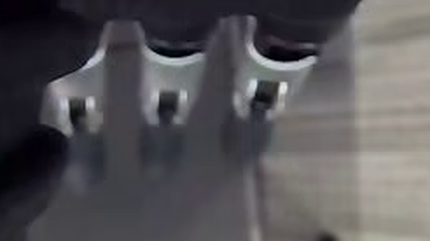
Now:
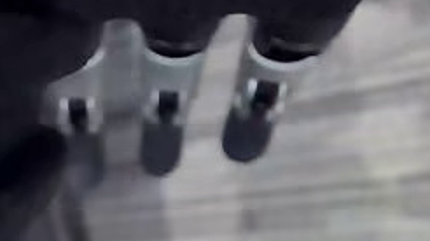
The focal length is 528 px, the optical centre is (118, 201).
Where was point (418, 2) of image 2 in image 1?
out of view
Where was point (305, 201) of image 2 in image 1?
out of view
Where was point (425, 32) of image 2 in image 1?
out of view
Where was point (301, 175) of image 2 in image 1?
out of view
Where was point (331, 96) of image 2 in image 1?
out of view
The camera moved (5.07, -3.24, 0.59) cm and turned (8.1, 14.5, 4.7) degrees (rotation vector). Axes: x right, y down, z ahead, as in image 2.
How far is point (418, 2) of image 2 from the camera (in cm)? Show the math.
In image 1: out of view, so can't triangulate
Depth ≈ 51.9 cm
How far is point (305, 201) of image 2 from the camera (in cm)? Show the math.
In image 1: out of view, so can't triangulate
Depth ≈ 63.6 cm
